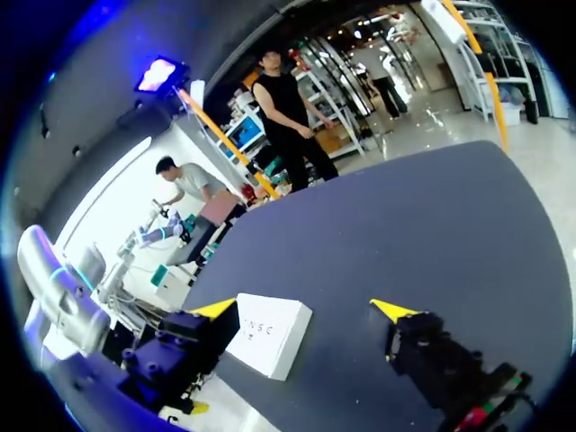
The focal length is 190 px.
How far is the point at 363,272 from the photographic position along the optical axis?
12.66 inches

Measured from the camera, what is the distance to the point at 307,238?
0.497 metres

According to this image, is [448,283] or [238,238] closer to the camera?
[448,283]

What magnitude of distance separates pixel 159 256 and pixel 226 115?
2975mm

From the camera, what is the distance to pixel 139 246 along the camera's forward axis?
990 mm

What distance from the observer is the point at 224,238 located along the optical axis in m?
0.953

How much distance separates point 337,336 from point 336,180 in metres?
0.514

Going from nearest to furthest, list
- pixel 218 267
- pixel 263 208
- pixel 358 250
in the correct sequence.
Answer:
pixel 358 250, pixel 218 267, pixel 263 208

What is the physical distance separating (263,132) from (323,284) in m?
2.921

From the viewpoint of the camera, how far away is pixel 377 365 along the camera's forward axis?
190 mm

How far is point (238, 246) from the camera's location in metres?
0.765

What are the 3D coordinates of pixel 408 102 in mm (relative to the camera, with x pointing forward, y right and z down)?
(2919, 2356, -2829)

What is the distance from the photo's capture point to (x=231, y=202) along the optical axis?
157.7 cm

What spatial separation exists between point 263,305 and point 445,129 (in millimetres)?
2745

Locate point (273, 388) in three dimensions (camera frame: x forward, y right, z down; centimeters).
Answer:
(24.0, -4.8, 27.3)

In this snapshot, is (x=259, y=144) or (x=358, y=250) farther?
(x=259, y=144)

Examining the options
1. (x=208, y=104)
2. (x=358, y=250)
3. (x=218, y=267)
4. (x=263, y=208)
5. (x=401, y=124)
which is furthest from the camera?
(x=208, y=104)

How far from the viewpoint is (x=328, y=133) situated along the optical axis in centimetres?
241.8

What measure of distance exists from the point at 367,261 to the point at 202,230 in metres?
1.612

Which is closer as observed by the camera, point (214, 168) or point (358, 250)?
point (358, 250)

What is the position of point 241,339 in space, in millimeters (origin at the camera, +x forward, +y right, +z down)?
(316, -117, 216)

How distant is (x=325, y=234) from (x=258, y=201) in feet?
10.710

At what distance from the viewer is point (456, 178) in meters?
0.302
